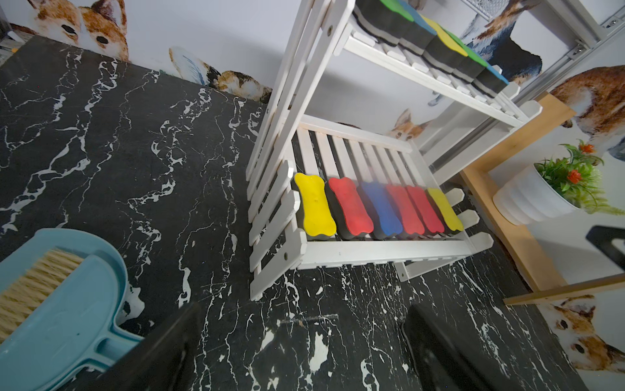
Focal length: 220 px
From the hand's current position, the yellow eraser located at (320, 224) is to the right.
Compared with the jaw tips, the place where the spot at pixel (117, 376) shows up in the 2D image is lower.
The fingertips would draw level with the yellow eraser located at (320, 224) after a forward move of 118 millimetres.
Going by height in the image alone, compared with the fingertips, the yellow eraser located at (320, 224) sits higher.
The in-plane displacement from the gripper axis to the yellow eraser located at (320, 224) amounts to 14 millimetres right and 38 millimetres down.
